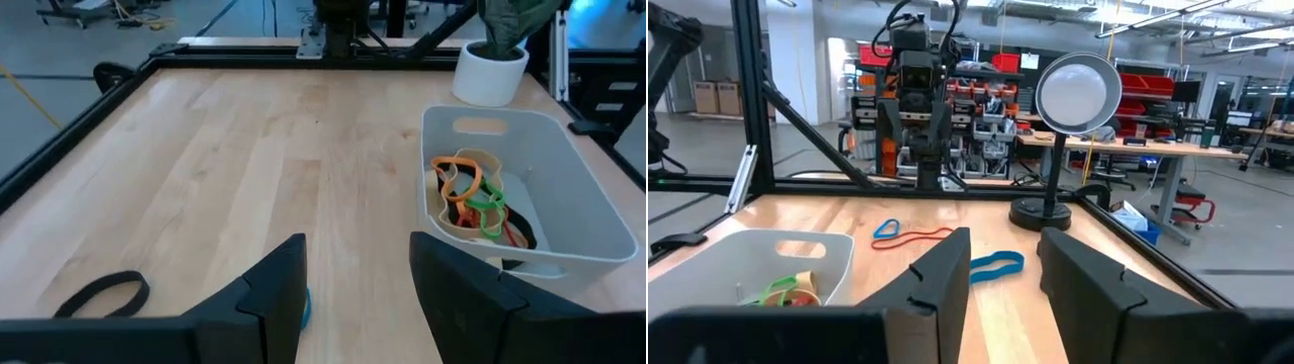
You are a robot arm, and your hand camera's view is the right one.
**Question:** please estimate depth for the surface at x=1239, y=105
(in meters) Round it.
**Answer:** 4.63 meters.

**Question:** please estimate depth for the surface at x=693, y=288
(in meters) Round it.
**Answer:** 0.31 meters.

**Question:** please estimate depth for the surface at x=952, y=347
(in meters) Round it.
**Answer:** 0.07 meters.

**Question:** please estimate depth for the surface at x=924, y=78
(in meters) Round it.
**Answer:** 0.48 meters.

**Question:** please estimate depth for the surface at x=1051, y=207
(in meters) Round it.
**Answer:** 0.68 meters.

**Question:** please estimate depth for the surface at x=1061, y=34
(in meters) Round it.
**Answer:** 4.64 meters.

